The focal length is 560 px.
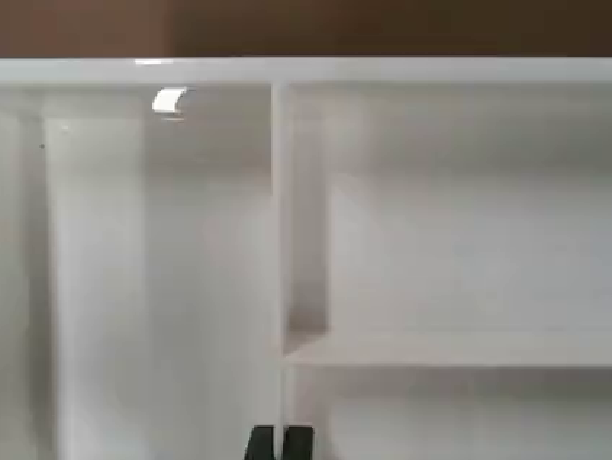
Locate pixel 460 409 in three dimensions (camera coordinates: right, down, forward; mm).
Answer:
(50, 58, 176)

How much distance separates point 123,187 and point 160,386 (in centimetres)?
6.4

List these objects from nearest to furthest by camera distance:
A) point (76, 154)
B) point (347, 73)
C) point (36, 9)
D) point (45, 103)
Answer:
point (347, 73) < point (45, 103) < point (76, 154) < point (36, 9)

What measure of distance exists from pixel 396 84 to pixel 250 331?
0.089 m

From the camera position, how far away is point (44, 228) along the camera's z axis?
0.180 meters

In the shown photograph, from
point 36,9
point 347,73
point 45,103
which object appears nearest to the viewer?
point 347,73

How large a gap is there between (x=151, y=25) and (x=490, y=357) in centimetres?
20.1

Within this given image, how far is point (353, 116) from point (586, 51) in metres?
0.156

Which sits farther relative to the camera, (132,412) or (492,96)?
(132,412)

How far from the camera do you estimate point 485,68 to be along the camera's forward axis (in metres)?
0.135

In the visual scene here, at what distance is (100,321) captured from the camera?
0.181m

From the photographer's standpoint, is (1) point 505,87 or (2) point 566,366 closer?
(1) point 505,87

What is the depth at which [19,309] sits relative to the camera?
0.560ft

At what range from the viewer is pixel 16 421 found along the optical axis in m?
0.166

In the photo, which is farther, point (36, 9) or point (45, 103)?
point (36, 9)

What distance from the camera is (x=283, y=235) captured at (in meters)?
0.167

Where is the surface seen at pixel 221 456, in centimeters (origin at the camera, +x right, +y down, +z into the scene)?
(-2.8, 7.5, 18.2)

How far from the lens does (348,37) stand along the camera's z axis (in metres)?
0.258

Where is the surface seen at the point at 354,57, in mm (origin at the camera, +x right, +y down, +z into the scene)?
(22, -77, 259)

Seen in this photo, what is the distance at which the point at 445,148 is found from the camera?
169 mm

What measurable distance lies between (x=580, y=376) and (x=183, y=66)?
0.149m

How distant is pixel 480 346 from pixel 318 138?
0.079 metres

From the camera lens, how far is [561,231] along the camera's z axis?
0.175 metres
